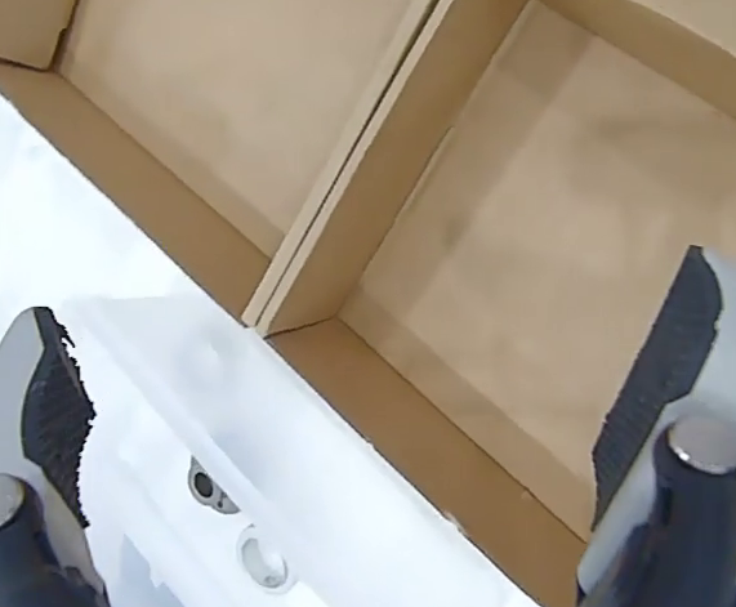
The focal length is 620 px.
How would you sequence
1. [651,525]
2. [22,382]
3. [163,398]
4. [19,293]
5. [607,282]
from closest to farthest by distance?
[651,525] < [22,382] < [607,282] < [163,398] < [19,293]

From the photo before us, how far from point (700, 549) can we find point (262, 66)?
0.36m

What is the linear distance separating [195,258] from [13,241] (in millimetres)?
287

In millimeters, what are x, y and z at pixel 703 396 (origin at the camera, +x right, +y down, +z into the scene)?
(46, 13, 85)

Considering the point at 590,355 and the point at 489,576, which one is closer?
the point at 590,355

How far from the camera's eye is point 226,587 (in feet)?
1.54

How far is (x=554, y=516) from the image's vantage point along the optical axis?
0.32 m

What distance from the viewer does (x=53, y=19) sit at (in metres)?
0.44

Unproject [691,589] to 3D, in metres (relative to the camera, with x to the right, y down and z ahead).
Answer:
(0.035, 0.032, 0.068)

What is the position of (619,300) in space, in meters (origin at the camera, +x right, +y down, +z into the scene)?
(0.115, -0.001, 0.289)

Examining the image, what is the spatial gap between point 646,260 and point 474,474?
0.441ft

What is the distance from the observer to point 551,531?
0.31 metres

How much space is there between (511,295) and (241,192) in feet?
0.61

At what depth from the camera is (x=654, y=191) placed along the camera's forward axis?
0.27 m

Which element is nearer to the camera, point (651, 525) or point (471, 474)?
point (651, 525)

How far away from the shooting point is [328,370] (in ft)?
1.07

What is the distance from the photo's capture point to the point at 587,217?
29.0cm

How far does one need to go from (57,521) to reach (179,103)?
0.37 meters

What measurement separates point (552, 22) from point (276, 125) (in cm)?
17.3

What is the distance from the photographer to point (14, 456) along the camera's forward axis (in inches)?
3.46

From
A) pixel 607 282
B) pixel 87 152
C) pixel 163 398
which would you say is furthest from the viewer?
pixel 87 152

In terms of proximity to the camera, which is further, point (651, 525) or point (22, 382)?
point (22, 382)

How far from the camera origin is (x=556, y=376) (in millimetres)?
310
